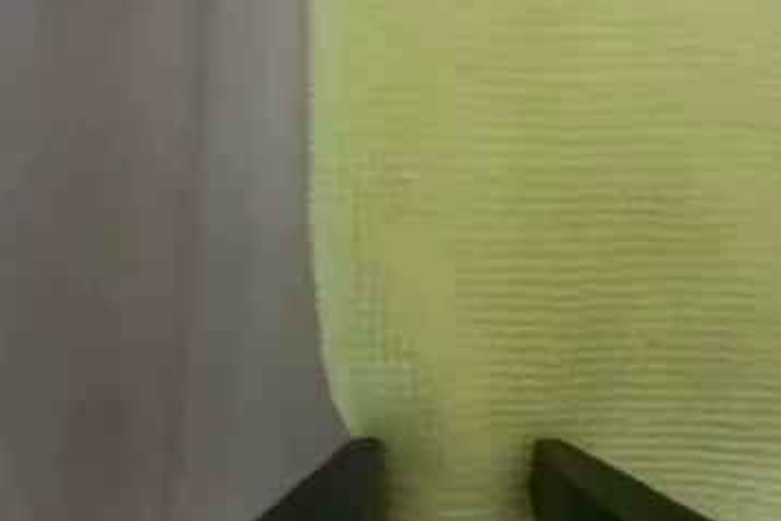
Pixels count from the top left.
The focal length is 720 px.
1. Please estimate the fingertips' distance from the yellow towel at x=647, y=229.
4.6 cm
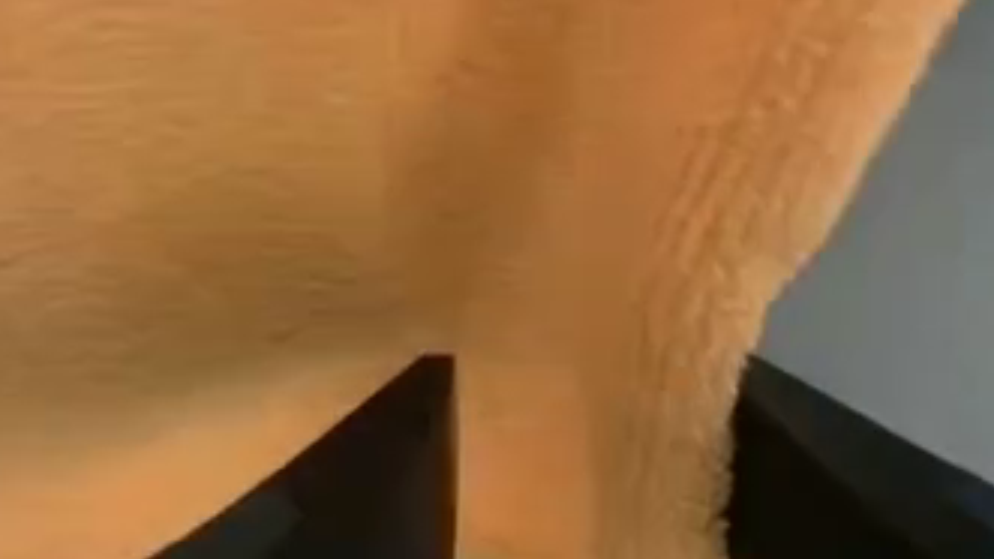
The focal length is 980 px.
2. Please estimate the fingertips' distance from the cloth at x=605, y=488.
1.1 cm
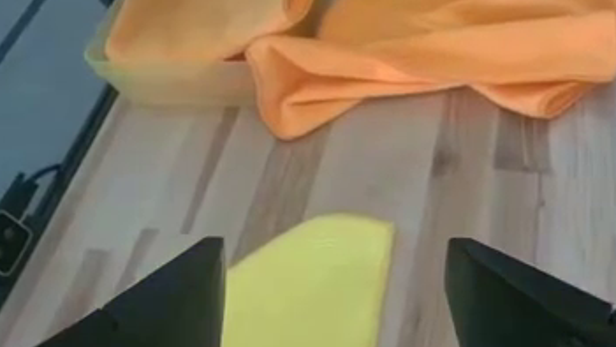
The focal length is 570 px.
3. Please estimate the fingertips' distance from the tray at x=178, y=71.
41.2 cm
